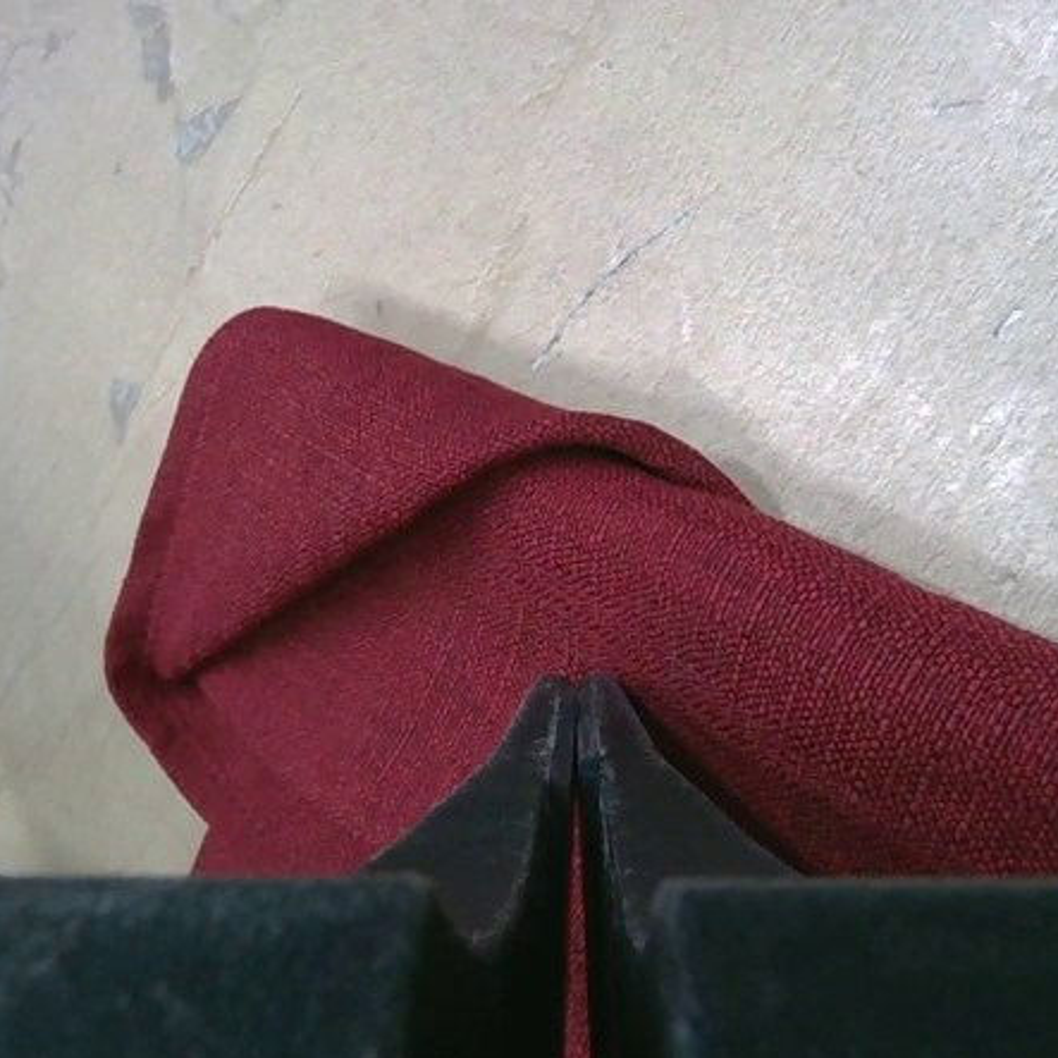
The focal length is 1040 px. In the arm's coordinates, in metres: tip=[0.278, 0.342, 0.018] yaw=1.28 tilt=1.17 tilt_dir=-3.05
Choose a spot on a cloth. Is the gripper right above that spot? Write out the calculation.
Cloth: pixel (423, 538)
Going straight down, the gripper lands at: (620, 697)
Error right in the picture ~ -0.026 m
Error up in the picture ~ 0.025 m
Picture right, in the arm's axes = (cos(yaw), sin(yaw)) = (cos(1.28), sin(1.28)) = (0.287, 0.958)
Picture up, in the arm's axes = (-sin(yaw), cos(yaw)) = (-0.958, 0.287)
Move = error right * picture right + error up * picture up = -0.026 * (0.287, 0.958) + 0.025 * (-0.958, 0.287) = (-0.031, -0.018) m
Goal = tip + move = (0.278, 0.342) + (-0.031, -0.018) = (0.247, 0.324) m
Length of the move = sqrt((-0.031)**2 + (-0.018)**2) = 0.036 m
Lined up (within 0.02 m)? 0.036 >= 0.02, so no
